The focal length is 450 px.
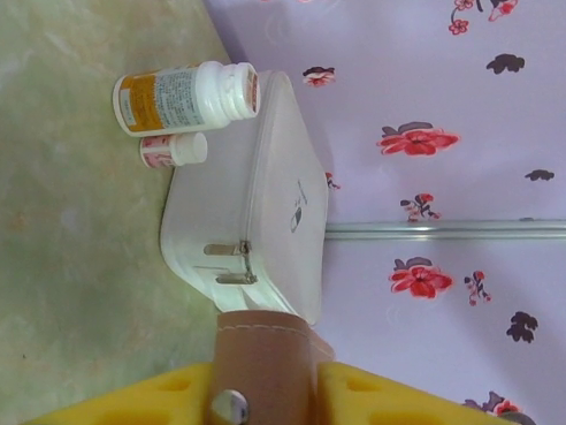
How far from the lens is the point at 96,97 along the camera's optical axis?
1.068 feet

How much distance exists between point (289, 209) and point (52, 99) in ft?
0.861

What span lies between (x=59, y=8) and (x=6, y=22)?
0.048 m

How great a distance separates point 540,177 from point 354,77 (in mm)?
385

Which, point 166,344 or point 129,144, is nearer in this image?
point 129,144

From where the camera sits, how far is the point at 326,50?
0.573 metres

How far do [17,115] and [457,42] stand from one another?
485 mm

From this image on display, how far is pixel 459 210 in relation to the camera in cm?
88.6

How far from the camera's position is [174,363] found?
1.378 feet

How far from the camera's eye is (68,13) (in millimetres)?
300

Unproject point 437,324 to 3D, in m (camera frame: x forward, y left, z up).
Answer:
(0.864, -0.292, -0.211)

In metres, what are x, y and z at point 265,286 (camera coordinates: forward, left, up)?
(0.403, 0.016, -0.066)

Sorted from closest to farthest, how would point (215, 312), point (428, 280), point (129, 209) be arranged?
point (129, 209), point (215, 312), point (428, 280)

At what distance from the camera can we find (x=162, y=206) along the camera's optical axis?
40.9cm

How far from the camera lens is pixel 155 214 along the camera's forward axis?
396mm

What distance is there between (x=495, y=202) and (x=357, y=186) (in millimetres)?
255

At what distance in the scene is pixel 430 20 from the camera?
522 millimetres

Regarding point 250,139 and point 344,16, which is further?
point 344,16

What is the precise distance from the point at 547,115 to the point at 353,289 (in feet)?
1.557

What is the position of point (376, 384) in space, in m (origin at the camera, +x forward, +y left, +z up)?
(0.079, -0.016, -0.030)

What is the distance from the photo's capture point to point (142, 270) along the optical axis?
0.375 m

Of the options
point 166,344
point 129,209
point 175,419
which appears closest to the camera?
point 175,419
